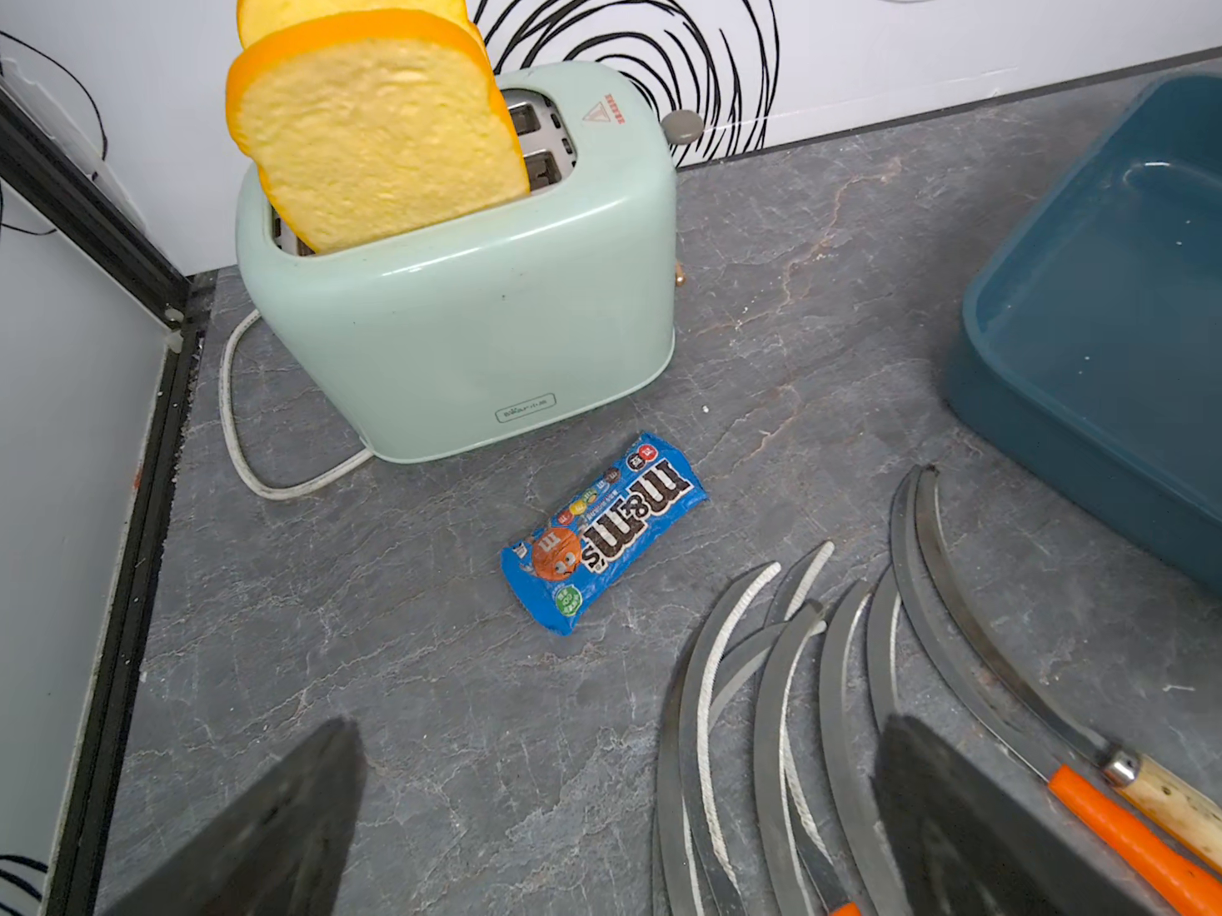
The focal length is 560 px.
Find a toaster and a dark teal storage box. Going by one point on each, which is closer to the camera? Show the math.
Toaster: pixel (486, 324), depth ≈ 28.7 cm
Dark teal storage box: pixel (1185, 359), depth ≈ 37.8 cm
Depths: 28.7 < 37.8
Closer to the camera: toaster
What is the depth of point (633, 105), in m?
0.29
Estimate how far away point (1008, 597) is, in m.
0.32
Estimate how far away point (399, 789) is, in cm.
29.6
